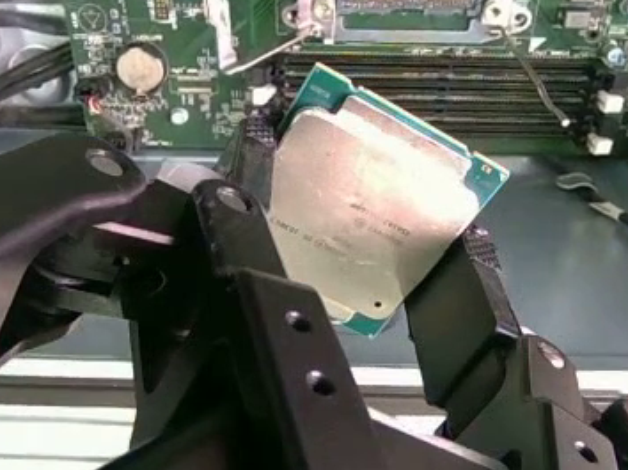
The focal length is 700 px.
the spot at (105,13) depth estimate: 29.4 centimeters.
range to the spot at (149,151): 33.2 centimeters.
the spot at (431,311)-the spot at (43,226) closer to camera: The spot at (43,226).
